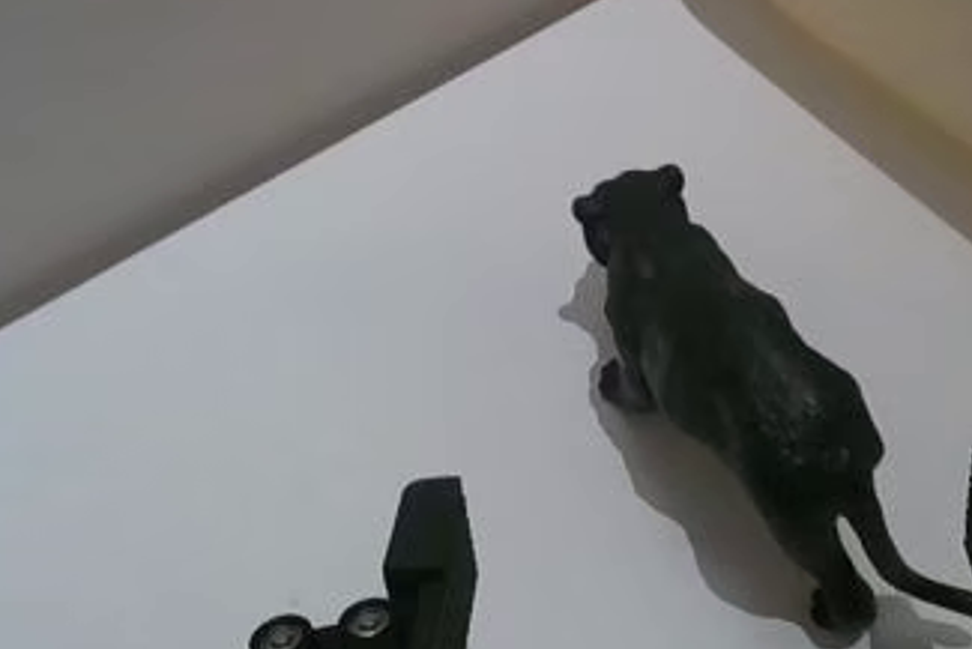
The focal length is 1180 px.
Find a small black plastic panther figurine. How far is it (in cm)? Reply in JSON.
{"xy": [719, 363], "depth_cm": 18.6}
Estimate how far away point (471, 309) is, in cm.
25.1
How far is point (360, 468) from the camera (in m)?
0.227
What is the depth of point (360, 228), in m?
0.267
